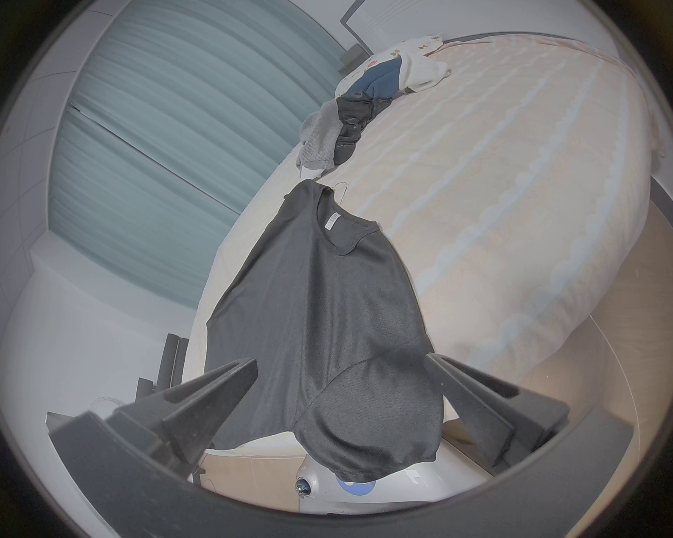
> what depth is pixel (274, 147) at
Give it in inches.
~51.3 in
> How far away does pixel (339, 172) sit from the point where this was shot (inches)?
~14.6 in
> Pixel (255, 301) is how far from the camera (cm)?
~37.0 cm
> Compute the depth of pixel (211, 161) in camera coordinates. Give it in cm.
~119.6 cm
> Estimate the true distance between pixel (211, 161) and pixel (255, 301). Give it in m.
~1.533 m
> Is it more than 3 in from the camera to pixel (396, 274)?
Yep
